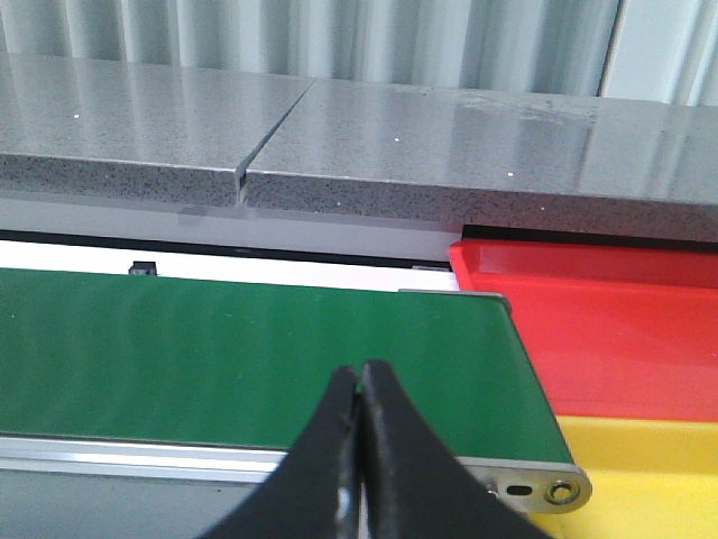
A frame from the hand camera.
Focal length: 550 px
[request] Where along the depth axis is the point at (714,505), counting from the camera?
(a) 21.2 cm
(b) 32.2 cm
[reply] (b) 32.2 cm
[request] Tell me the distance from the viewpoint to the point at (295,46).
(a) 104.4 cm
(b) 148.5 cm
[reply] (a) 104.4 cm
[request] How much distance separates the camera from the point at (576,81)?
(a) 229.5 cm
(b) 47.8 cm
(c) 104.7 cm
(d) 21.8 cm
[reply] (c) 104.7 cm
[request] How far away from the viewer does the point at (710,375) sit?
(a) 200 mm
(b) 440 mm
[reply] (b) 440 mm
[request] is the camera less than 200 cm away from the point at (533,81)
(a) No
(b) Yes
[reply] (b) Yes
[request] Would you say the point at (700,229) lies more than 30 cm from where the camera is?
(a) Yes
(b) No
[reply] (a) Yes
